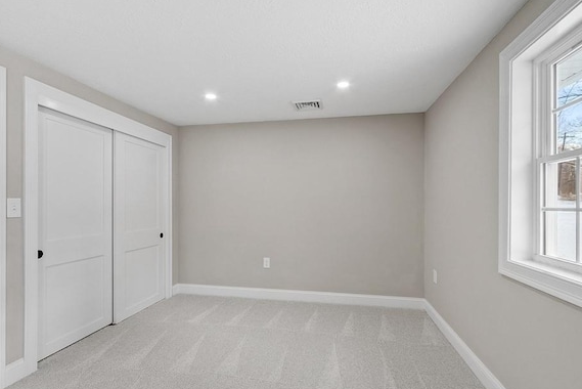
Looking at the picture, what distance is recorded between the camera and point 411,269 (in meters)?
3.75

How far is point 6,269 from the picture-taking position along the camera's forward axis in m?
2.10

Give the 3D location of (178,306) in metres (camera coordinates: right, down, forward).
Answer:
(-1.32, 1.32, 3.72)

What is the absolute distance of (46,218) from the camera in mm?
2473

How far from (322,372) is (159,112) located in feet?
10.3

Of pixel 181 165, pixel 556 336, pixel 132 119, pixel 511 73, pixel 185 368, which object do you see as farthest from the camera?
pixel 181 165

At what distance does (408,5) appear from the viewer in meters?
1.69

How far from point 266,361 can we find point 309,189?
2.07 meters

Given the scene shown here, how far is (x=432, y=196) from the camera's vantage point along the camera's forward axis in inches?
134

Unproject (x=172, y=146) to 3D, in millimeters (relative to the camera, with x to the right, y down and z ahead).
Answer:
(-1554, -622, 4153)

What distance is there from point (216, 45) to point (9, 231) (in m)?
1.87

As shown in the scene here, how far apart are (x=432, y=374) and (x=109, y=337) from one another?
271 centimetres

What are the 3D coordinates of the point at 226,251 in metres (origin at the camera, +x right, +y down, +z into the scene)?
(-0.85, 0.75, 4.19)

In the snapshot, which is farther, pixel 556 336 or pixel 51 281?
pixel 51 281

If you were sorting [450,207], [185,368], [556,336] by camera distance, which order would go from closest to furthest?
1. [556,336]
2. [185,368]
3. [450,207]

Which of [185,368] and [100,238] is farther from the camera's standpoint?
[100,238]

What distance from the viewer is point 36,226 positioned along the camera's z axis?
7.57ft

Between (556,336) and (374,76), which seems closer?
(556,336)

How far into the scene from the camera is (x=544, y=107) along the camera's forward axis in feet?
5.77

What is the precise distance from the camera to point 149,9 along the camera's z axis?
5.64ft

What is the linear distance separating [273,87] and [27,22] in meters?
1.74

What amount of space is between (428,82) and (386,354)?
2311 mm

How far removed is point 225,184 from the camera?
4194mm
